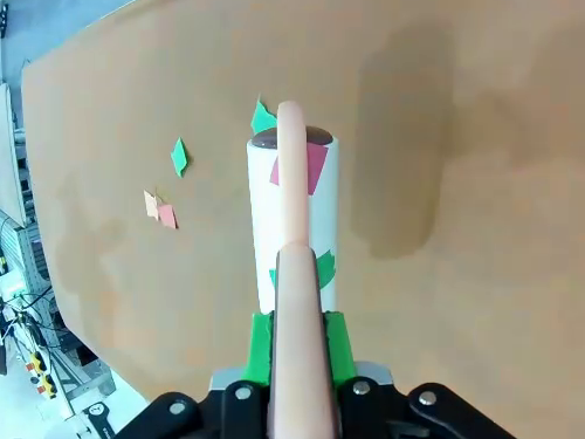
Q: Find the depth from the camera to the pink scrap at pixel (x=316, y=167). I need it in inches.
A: About 7 inches from the camera.
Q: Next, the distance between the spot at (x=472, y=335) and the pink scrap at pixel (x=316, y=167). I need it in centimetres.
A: Looks like 16 centimetres.
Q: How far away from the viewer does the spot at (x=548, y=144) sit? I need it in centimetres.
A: I'd say 19 centimetres.
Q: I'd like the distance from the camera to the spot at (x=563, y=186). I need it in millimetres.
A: Approximately 193 millimetres.
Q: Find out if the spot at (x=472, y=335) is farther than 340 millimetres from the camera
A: no
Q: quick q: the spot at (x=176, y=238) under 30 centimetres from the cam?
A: no
